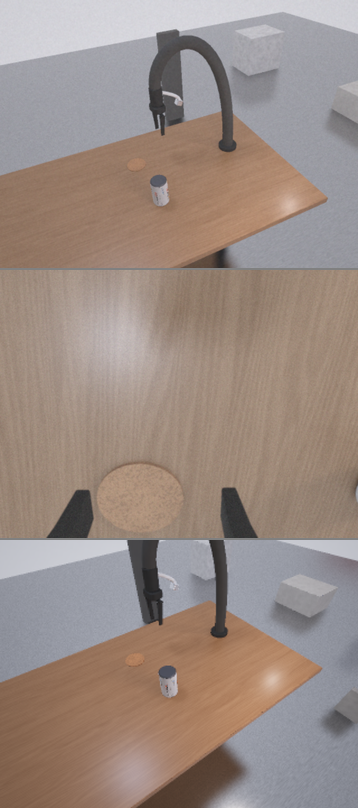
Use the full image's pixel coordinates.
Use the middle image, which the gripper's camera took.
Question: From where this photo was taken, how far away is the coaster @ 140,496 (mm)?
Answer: 338

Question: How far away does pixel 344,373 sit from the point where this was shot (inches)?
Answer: 11.5

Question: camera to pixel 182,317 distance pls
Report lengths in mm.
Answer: 269

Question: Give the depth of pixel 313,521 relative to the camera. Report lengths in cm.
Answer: 36.3

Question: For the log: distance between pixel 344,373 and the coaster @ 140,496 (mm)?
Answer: 231

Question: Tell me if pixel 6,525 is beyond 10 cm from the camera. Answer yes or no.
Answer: yes

